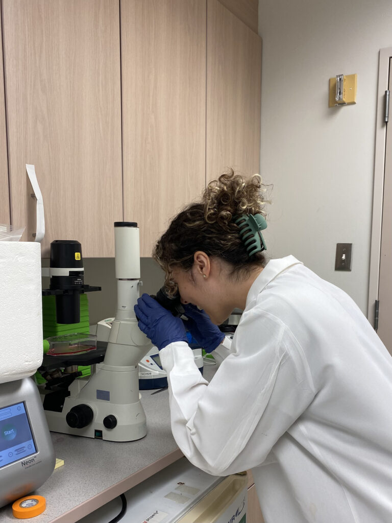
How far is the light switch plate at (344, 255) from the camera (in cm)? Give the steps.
Edge pixels: (344, 243), (342, 271)
True span: about 14.0 cm
Apparent span = sqrt((344 - 342)^2 + (271 - 243)^2) = 28 px
Focal length: about 420 px
Distance = focal length * true span / apparent span = 420 * 14.0 / 28 = 210.0 cm
